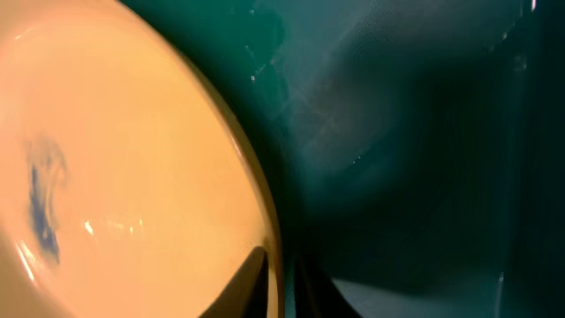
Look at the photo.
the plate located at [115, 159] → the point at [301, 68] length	0.085m.
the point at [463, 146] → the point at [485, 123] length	0.007m.
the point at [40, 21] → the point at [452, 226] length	0.162m.
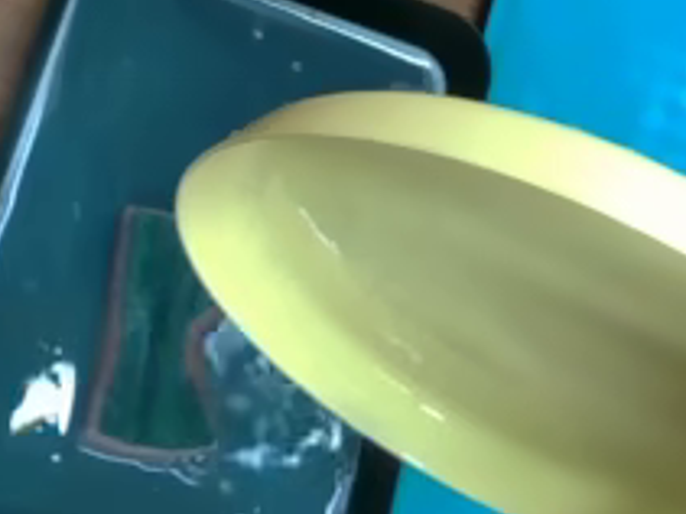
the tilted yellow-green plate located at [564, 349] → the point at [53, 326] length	0.223m.
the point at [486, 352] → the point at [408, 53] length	0.223m.
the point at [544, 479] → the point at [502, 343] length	0.046m.
